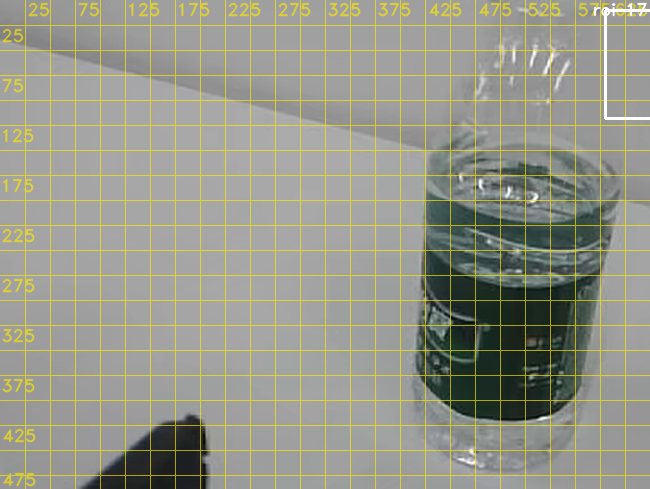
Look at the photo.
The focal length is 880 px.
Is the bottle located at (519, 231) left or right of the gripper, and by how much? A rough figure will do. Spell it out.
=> one inch right
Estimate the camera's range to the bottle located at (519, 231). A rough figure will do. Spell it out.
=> ten inches
